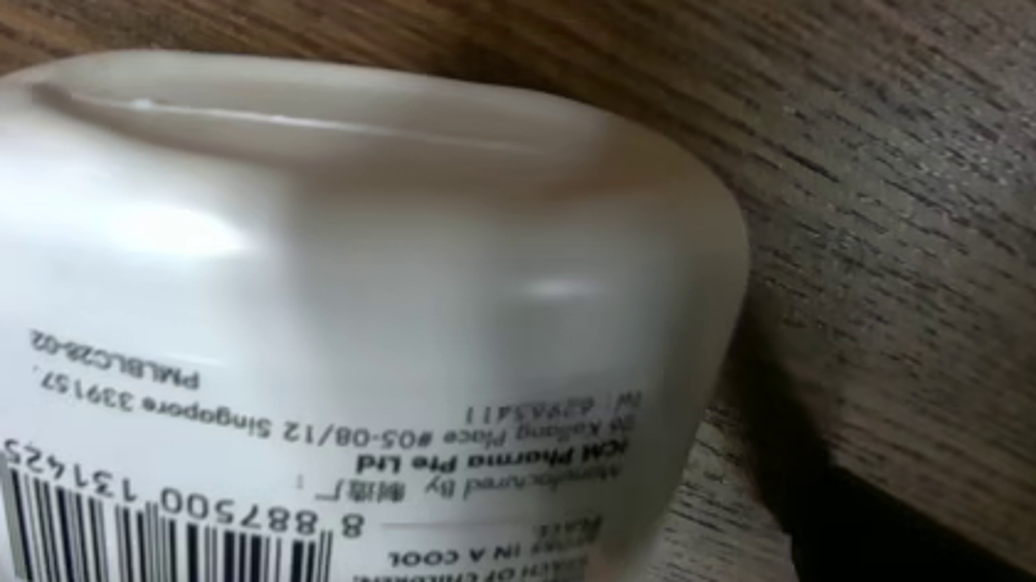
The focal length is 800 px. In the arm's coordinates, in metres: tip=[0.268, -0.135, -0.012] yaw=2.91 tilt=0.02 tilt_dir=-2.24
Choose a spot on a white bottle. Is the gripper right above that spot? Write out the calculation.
White bottle: pixel (331, 294)
Where the gripper would land: (421, 488)
Error right in the picture ≈ -0.005 m
Error up in the picture ≈ 0.045 m
Picture right, in the arm's axes = (cos(yaw), sin(yaw)) = (cos(2.91), sin(2.91)) = (-0.973, 0.230)
Picture up, in the arm's axes = (-sin(yaw), cos(yaw)) = (-0.230, -0.973)
Move = error right * picture right + error up * picture up = -0.005 * (-0.973, 0.230) + 0.045 * (-0.230, -0.973) = (-0.005, -0.045) m
New position = tip + move = (0.268, -0.135) + (-0.005, -0.045) = (0.263, -0.180) m
Distance to move = sqrt((-0.005)^2 + (-0.045)^2) = 0.045 m
Lined up (within 0.02 m)? 0.045 >= 0.02, so no
